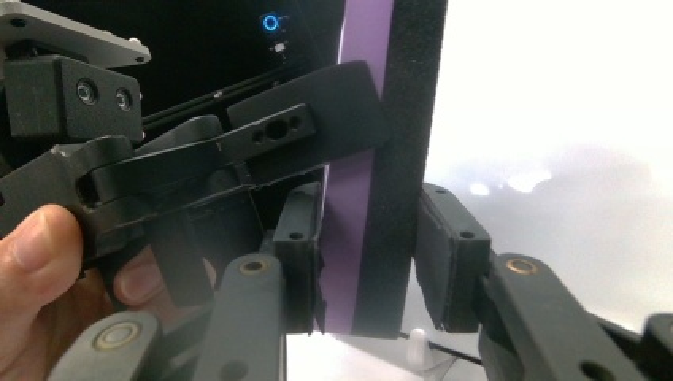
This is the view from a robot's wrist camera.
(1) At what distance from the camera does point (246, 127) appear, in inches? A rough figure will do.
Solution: 4 inches
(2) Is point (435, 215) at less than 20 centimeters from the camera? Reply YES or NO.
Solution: YES
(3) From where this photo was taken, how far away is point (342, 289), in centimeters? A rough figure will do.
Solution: 9 centimeters
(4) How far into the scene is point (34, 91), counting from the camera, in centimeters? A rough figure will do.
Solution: 12 centimeters
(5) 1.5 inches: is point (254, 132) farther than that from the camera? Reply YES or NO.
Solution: YES
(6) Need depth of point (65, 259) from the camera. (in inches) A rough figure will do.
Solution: 3 inches
